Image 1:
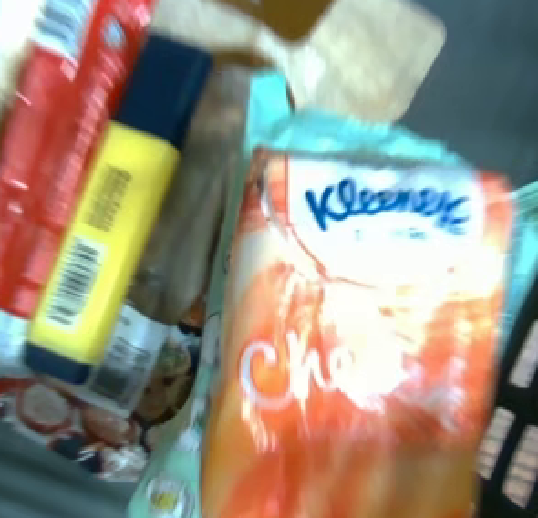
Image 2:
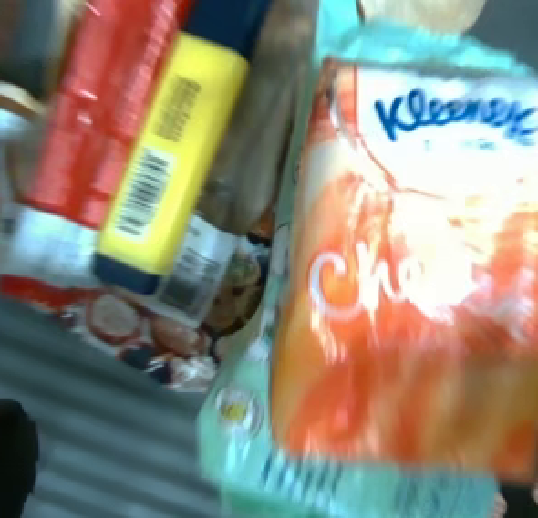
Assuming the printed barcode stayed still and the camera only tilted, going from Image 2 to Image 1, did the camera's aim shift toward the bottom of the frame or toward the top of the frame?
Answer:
Toward the top of the frame.
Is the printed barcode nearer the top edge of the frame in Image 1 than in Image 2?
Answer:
No.
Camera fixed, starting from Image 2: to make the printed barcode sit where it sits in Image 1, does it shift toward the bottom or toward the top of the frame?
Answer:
Toward the bottom.
